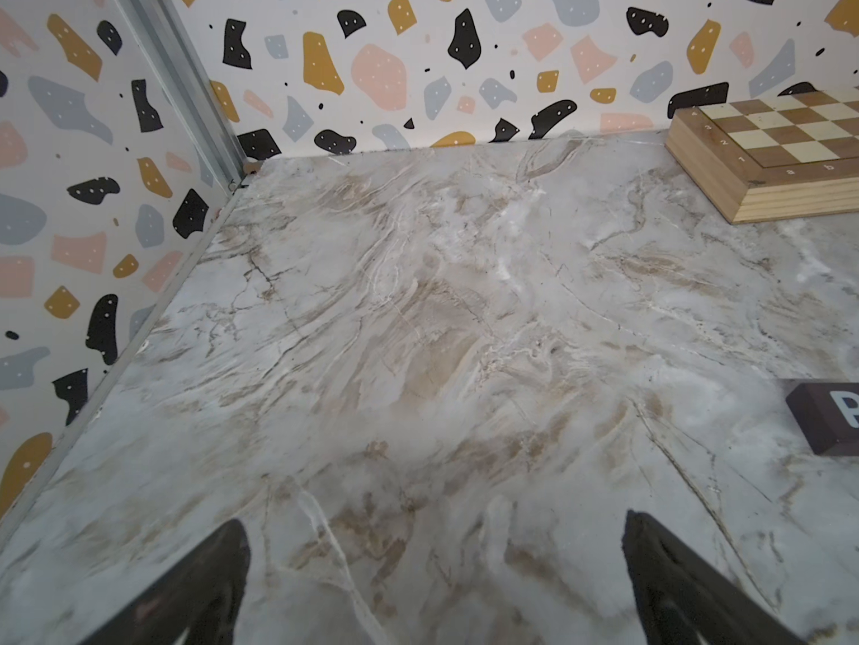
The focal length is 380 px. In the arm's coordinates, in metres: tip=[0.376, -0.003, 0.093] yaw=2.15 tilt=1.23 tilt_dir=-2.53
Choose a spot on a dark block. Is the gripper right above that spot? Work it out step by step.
Dark block: pixel (846, 419)
Where the gripper would land: (458, 601)
Offset right in the image ≈ 0.178 m
Offset up in the image ≈ 0.057 m
Image right, in the arm's axes = (cos(yaw), sin(yaw)) = (cos(2.15), sin(2.15)) = (-0.547, 0.837)
Image up, in the arm's axes = (-sin(yaw), cos(yaw)) = (-0.837, -0.547)
Move = offset right × image right + offset up × image up = 0.178 × (-0.547, 0.837) + 0.057 × (-0.837, -0.547) = (-0.145, 0.118) m
Goal = tip + move = (0.376, -0.003) + (-0.145, 0.118) = (0.231, 0.115) m
Distance to move = √((-0.145)² + 0.118²) = 0.187 m
Lined up (within 0.02 m)? 0.187 ≥ 0.02, so no
